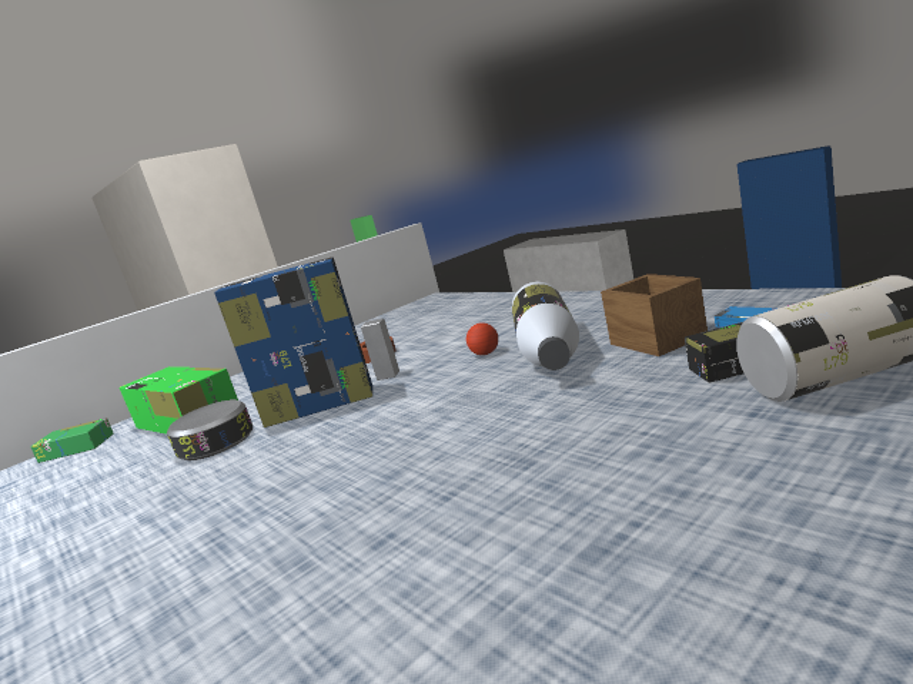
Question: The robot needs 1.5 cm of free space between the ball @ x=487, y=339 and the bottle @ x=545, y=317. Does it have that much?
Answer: Yes.

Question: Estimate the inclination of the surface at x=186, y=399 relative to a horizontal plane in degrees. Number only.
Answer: 90

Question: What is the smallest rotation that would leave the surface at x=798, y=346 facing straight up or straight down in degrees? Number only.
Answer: 62

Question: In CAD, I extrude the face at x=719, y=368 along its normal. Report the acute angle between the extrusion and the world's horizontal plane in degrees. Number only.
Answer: 0

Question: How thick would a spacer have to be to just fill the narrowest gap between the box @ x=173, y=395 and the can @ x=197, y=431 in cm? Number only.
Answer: 1.1

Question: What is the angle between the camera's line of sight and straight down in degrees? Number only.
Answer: 75

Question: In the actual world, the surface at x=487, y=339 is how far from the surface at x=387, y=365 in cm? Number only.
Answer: 12.7

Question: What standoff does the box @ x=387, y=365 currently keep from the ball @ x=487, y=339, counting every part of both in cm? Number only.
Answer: 9.2

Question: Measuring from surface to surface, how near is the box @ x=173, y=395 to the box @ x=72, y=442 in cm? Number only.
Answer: 3.2

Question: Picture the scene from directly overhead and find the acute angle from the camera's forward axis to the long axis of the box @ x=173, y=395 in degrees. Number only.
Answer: 47

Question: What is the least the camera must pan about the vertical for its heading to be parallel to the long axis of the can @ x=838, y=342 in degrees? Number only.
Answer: 85

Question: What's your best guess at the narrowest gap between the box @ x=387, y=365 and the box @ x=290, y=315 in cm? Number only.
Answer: 1.5

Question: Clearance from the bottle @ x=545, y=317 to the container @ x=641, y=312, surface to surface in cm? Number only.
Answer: 3.3

